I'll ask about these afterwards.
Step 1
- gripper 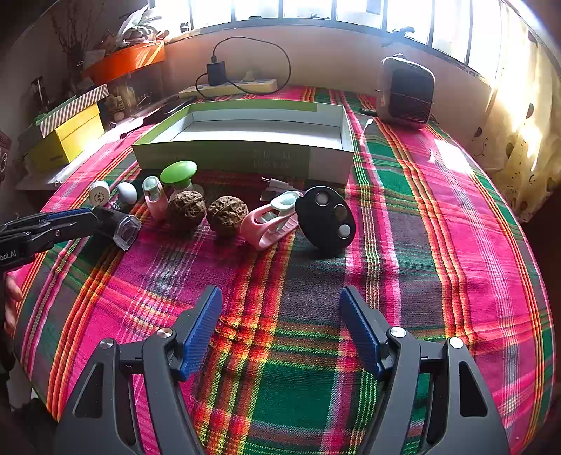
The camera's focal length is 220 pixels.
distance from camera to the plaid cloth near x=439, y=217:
16.6 cm
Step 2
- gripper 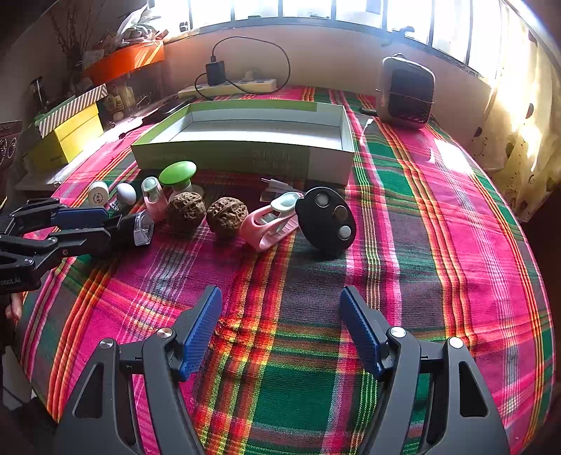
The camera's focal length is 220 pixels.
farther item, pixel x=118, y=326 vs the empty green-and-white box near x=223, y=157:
the empty green-and-white box near x=223, y=157
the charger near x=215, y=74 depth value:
41.8 cm
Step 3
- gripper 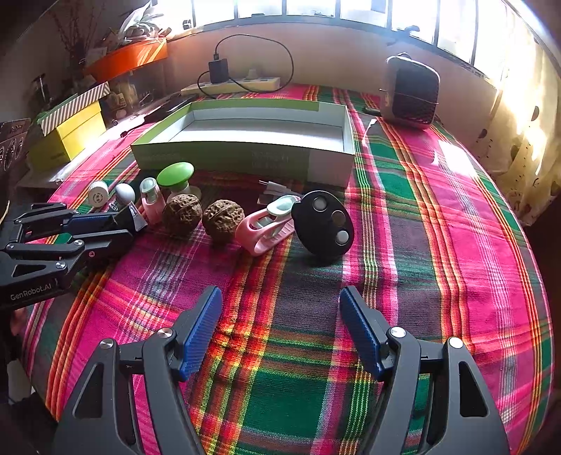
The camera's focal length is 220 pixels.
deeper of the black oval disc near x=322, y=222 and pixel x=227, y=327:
the black oval disc near x=322, y=222
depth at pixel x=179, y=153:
19.1 cm
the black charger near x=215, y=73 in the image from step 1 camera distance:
41.7 cm
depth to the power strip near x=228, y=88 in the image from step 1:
43.0 cm
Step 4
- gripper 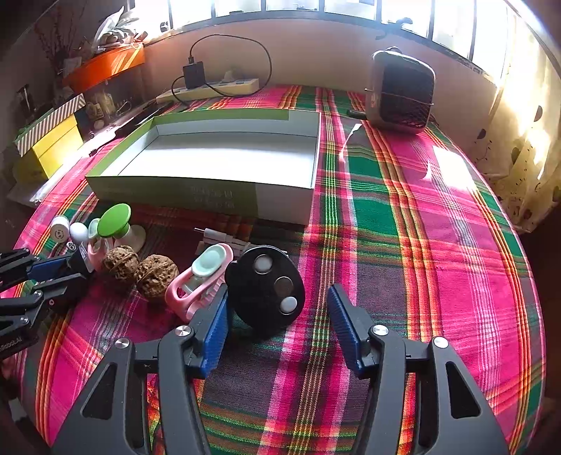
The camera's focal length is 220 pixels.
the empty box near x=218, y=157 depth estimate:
21.9 cm
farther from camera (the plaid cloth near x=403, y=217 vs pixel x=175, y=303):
the plaid cloth near x=403, y=217
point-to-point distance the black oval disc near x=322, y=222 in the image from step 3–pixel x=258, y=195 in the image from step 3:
6.9 cm
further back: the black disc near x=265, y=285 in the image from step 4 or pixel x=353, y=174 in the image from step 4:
pixel x=353, y=174 in the image from step 4
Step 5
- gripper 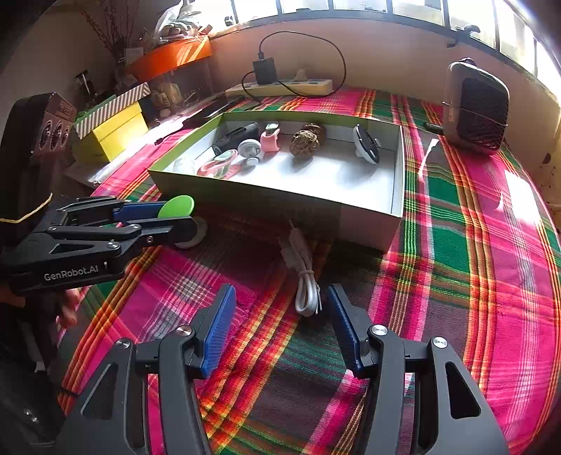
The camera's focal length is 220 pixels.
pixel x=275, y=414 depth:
8.6 cm
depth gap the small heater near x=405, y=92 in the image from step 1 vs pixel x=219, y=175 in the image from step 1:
6.2 cm
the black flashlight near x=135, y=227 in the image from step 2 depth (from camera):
13.4 cm
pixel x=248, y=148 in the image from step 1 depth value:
17.9 cm
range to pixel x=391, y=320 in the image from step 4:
11.3 cm
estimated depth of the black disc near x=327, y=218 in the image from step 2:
13.6 cm
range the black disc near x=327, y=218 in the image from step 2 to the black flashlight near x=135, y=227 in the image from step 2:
13.7 cm
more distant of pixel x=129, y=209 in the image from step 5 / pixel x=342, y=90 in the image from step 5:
pixel x=342, y=90 in the image from step 5
